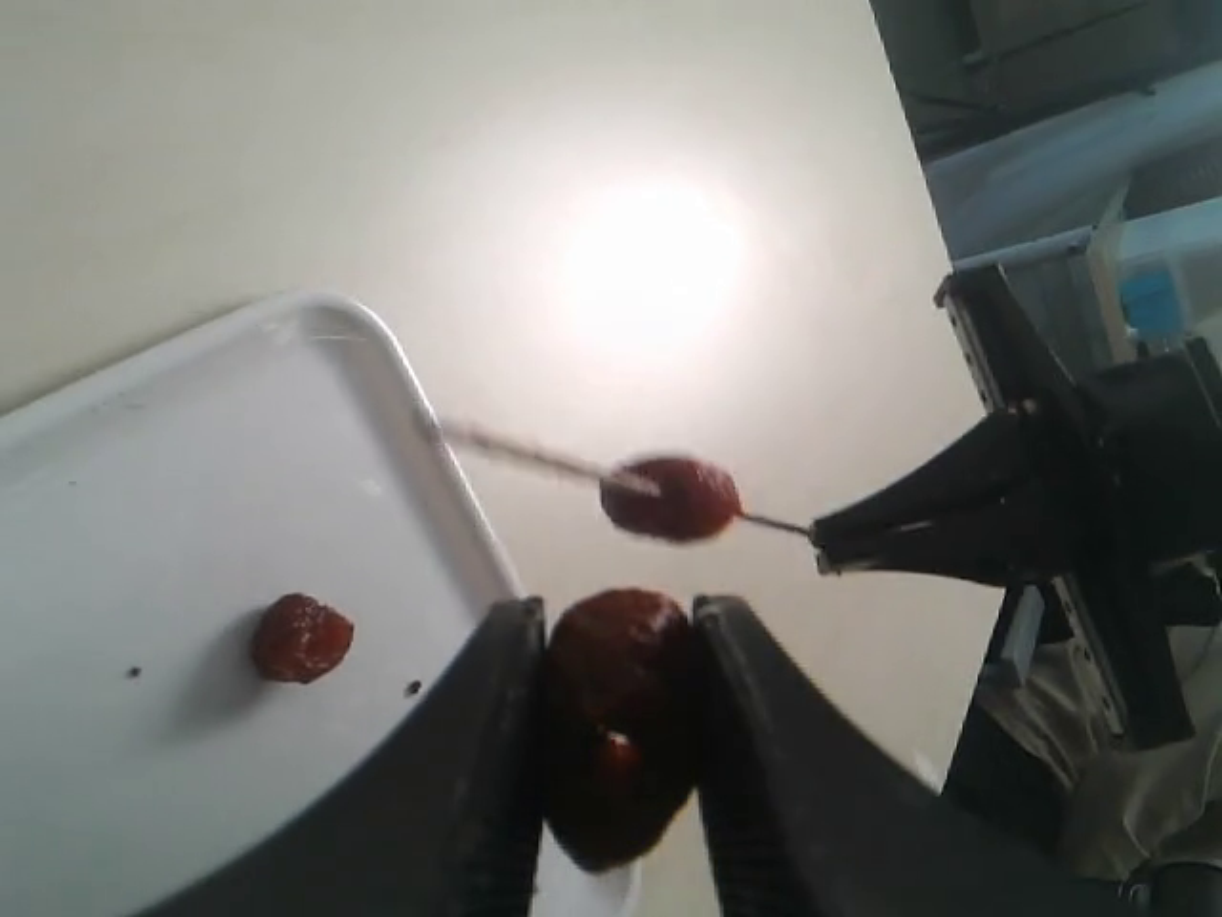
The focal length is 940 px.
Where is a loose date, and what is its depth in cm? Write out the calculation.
Location: (304, 639)
Edge pixels: (258, 622), (338, 663)
Size in pixels = sqrt((338 - 258)^2 + (663 - 622)^2) = 90 px
True size ≈ 2.4 cm
Distance from the camera = focal length * true size / size in pixels = 940 * 2.4 / 90 = 25.1 cm
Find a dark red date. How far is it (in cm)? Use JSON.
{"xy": [615, 719], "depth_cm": 9.9}
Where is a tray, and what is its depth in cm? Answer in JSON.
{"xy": [191, 495], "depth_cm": 25.5}
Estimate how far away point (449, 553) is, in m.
0.320
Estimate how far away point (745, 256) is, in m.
0.549
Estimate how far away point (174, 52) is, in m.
0.281
